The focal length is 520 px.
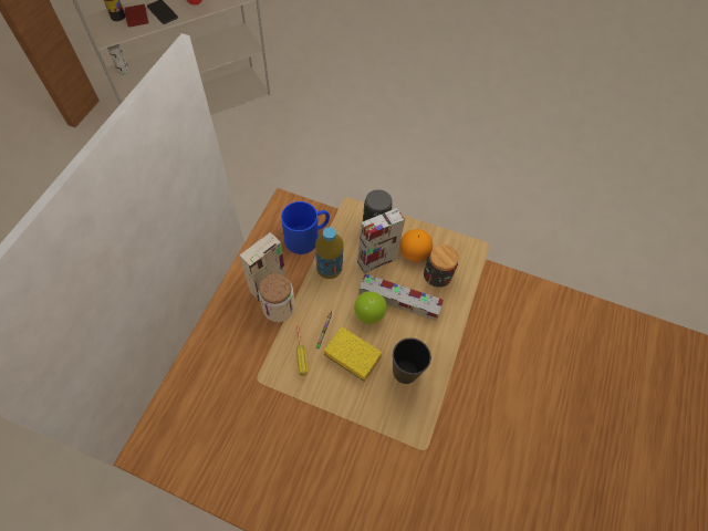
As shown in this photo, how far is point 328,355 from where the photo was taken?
1.197 m

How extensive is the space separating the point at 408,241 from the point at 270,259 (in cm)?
35.0

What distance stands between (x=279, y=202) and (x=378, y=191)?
30.2 centimetres

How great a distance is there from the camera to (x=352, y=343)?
3.930ft

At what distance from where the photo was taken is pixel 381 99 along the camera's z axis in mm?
2579

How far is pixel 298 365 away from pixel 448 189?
137.3 cm

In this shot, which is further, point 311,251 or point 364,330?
point 311,251

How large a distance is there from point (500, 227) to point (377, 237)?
1176 mm

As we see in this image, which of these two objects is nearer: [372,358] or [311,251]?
[372,358]

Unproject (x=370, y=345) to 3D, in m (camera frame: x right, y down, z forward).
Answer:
(0.036, 0.184, 1.197)

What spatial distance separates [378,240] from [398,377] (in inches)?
12.33

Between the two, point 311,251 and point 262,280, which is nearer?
point 262,280

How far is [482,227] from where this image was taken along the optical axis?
87.49 inches

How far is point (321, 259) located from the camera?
4.060ft

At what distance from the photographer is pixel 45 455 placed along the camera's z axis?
1.689m

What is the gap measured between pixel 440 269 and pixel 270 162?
1.351 meters

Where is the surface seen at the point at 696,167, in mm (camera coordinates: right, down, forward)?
(1525, -437, 2428)

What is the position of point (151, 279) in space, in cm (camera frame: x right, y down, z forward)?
(-52.1, 3.6, 130.5)

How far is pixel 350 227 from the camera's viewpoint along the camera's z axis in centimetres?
139.2

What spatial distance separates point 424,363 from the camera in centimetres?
114.6

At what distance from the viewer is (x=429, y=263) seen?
4.119 feet
